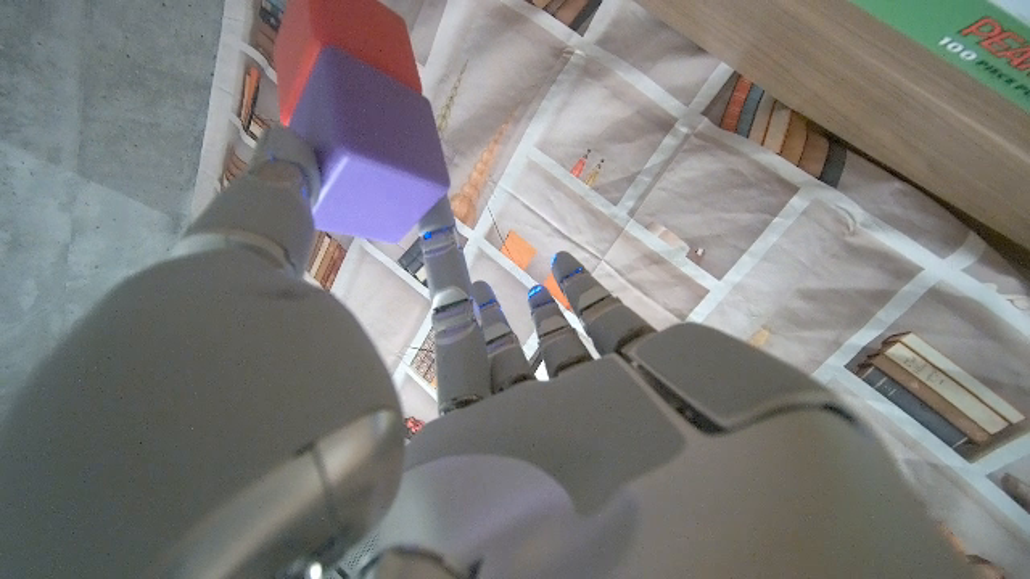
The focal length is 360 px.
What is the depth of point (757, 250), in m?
0.467
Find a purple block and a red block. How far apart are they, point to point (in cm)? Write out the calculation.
Purple block: pixel (362, 118), depth: about 11.4 cm
Red block: pixel (356, 26), depth: about 12.8 cm
Gap in the image plane: about 3.7 cm
Depth gap = 12.8 - 11.4 = 1.4 cm
Distance = sqrt(gap in the image plane^2 + depth gap^2) = sqrt(3.7^2 + 1.4^2) = 4.0 cm
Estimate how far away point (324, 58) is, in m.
0.114
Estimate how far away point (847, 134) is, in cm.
41.2
